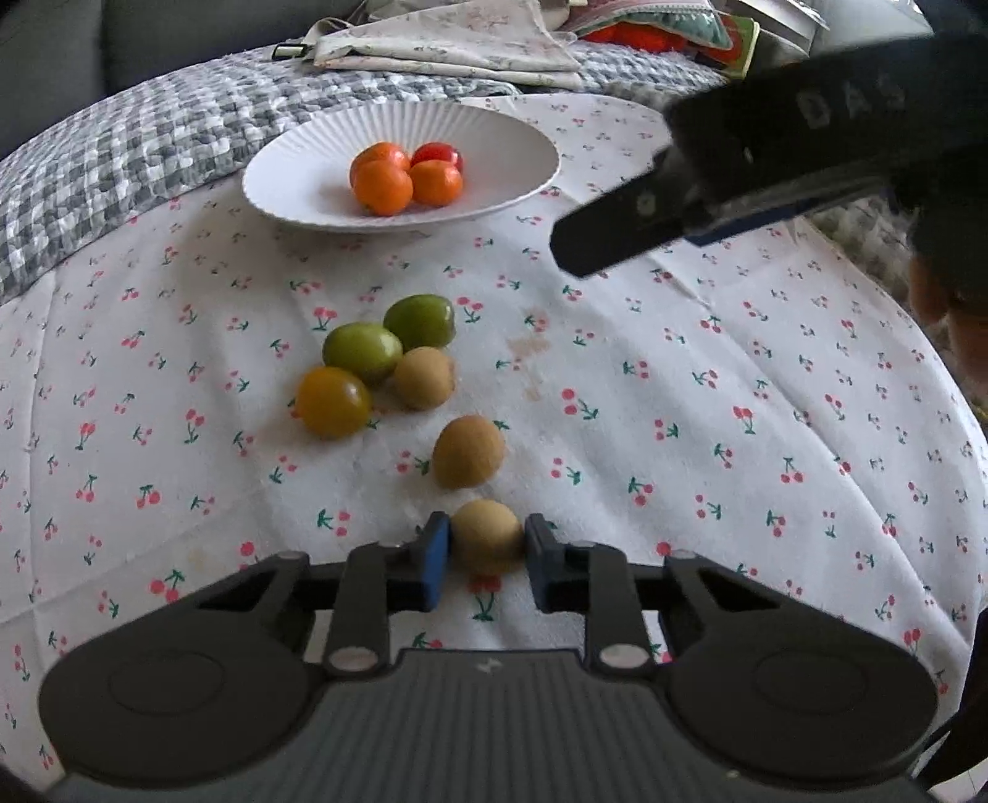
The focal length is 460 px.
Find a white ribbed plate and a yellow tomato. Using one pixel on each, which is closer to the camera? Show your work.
White ribbed plate: pixel (296, 180), depth ≈ 26.8 cm
Yellow tomato: pixel (333, 402), depth ≈ 17.6 cm
Comparison: 17.6 < 26.8
Closer to the camera: yellow tomato
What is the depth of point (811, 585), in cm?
15.8
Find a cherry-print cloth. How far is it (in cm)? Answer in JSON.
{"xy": [709, 383], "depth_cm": 21.8}
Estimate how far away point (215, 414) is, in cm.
18.9
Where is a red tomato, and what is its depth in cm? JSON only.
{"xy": [436, 154], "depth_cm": 27.8}
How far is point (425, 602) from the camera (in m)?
0.10
